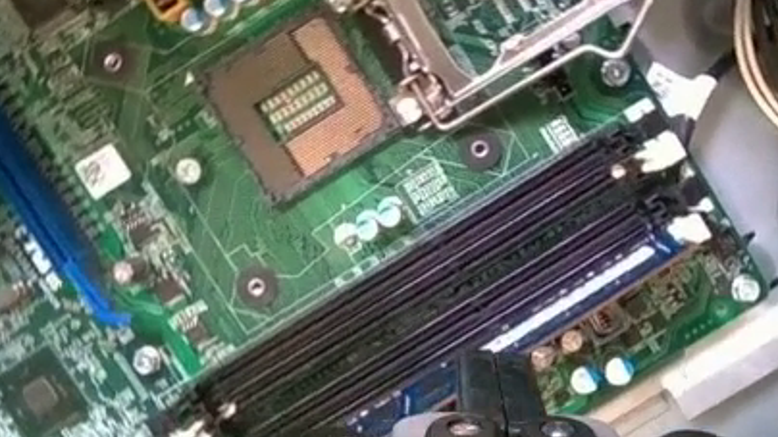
[request] If the gripper were lined up over the open processor socket but meant to reach the ram, which way should it shift in the image, right or left? Format: JSON
[reply] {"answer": "right"}
[request] Suppose the open processor socket and the ram switched positions. On which side of the open processor socket would the ram then be, right or left? Format: JSON
[reply] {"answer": "left"}
